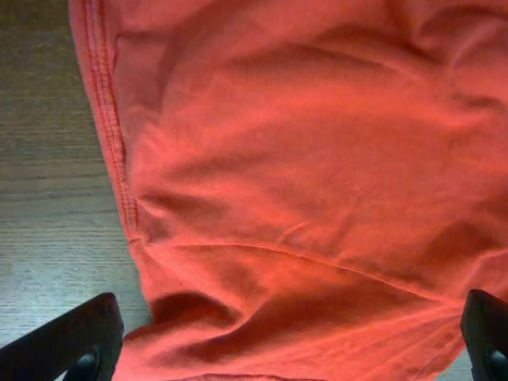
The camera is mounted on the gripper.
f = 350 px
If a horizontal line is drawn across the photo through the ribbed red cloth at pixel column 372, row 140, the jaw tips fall below it.
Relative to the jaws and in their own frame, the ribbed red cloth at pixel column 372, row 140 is 4.3 cm right, 0.9 cm up and 11.5 cm forward.
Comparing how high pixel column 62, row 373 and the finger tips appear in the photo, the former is lower.
